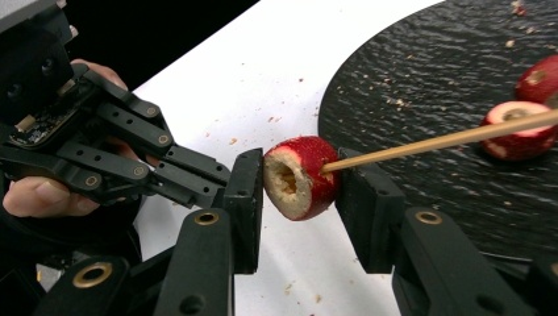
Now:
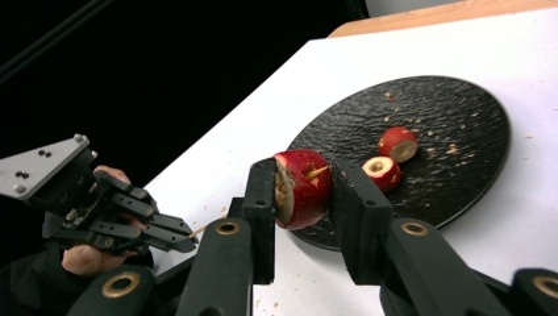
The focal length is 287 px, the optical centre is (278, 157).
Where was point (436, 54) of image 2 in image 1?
out of view
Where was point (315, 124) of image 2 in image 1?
[382, 39]
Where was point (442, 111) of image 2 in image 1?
out of view
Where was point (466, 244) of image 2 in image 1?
out of view
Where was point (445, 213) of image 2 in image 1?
out of view
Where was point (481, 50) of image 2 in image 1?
out of view
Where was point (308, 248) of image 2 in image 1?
hidden
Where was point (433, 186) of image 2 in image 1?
out of view
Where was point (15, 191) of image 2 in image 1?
out of view
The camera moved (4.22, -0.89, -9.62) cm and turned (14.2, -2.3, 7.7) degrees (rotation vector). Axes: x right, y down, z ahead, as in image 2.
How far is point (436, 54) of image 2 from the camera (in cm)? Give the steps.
In image 1: out of view, so can't triangulate
Depth by eye ≈ 34.5 cm
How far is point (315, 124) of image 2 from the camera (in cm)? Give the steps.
In image 1: (382, 39)
Lens distortion: small
With the camera's turn undone = (382, 39) rotated by (-14.2, 2.3, -7.7) degrees = (376, 102)
Parallax in x = 376 - 315 = 61 px
Pixels from centre = 376 - 278 = 98 px
Depth = (focal length × move right - pixels from centre × move ahead) / parallax = (287 × 4.22 - 98 × (-9.62)) / 61 = (1211.14 - (-942.76)) / 61 = 2153.9 / 61 = 35.3 cm
